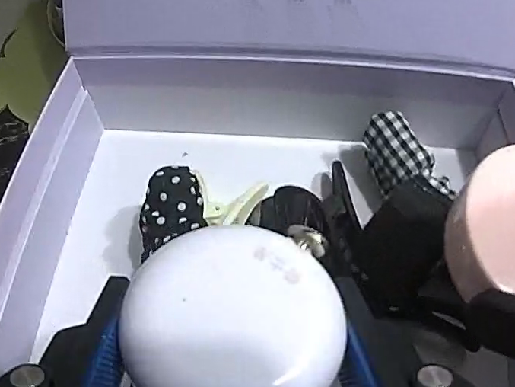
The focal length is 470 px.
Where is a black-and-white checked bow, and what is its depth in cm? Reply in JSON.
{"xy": [396, 146], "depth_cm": 20.2}
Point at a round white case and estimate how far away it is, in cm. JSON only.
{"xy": [234, 331], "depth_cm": 8.7}
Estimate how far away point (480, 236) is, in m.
0.100
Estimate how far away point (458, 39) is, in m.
0.192
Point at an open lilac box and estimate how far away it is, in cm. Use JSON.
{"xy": [20, 222], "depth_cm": 18.2}
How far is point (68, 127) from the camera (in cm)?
22.2
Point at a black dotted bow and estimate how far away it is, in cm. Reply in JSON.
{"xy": [173, 205], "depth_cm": 18.0}
